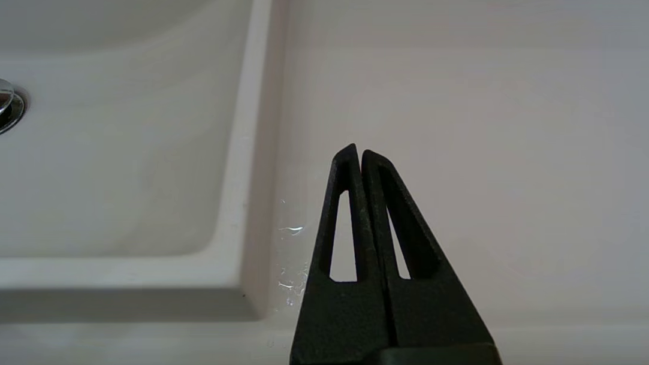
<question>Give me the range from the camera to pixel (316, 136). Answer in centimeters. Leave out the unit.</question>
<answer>29.3</answer>
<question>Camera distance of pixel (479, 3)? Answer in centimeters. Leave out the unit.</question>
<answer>37.2</answer>
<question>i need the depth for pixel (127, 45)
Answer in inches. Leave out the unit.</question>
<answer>16.3</answer>
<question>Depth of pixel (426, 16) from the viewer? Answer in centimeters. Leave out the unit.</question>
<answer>36.4</answer>
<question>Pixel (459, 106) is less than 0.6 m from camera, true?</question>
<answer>yes</answer>
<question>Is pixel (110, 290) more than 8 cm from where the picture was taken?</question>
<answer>yes</answer>
